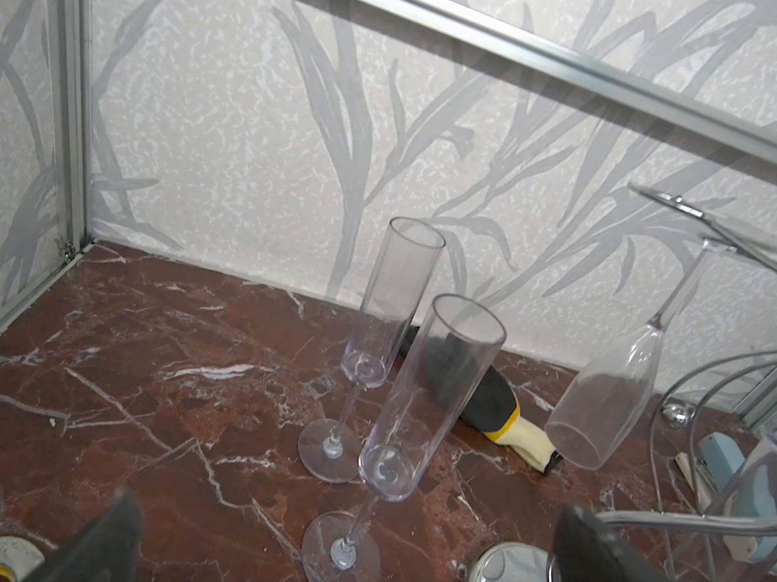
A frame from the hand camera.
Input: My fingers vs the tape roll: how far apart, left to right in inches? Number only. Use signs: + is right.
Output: -9.0
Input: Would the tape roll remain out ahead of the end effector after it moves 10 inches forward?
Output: Nope.
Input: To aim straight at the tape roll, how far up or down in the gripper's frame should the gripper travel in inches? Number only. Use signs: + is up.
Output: -7.7
